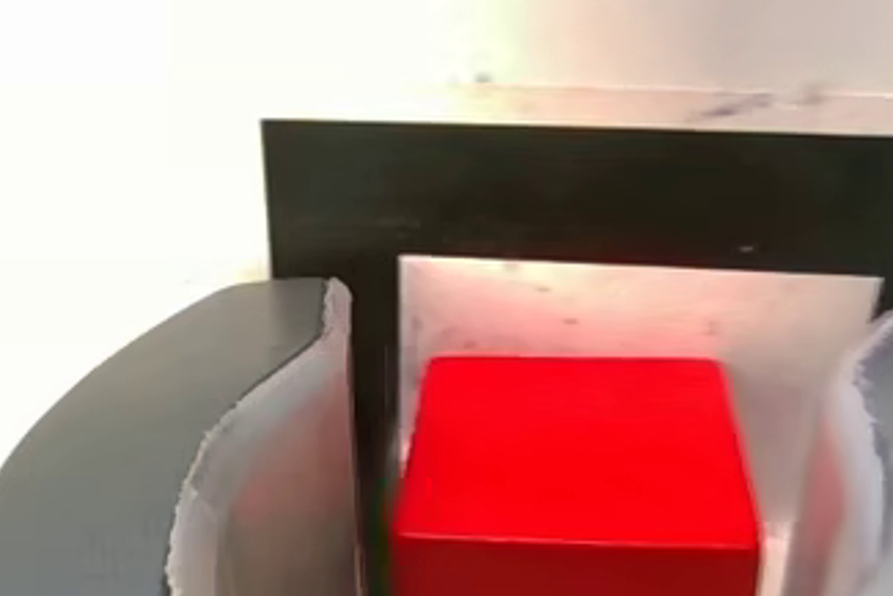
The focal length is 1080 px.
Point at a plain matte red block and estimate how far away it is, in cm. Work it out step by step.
Pixel: (578, 520)
Edges: (394, 535), (759, 535)
Span in pixels = 759 − 394 = 365 px
Real span ≈ 3.9 cm
Depth = focal length × real span / span in pixels = 1080 × 3.9 / 365 = 11.5 cm
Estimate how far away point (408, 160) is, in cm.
13.8
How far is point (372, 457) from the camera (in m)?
0.161
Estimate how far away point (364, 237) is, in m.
0.145
